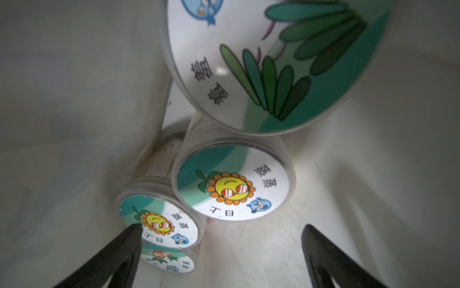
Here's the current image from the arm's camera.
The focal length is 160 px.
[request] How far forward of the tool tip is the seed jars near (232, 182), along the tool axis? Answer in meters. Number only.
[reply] 0.020
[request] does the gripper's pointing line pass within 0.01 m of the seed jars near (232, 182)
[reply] No
